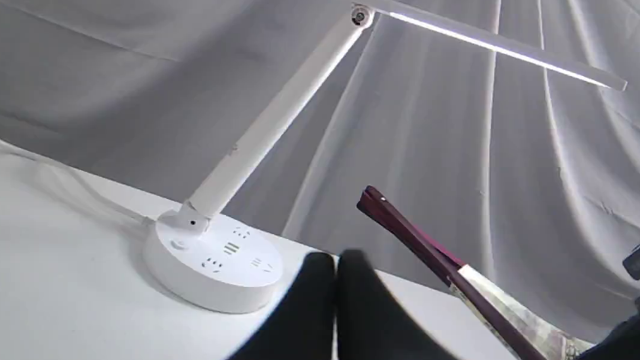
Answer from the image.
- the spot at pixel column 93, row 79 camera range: 980 mm
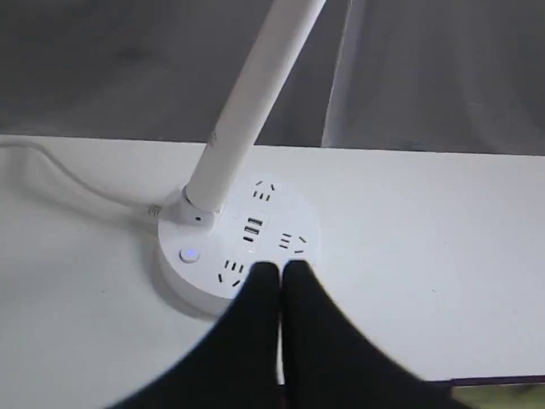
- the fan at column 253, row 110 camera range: 311 mm
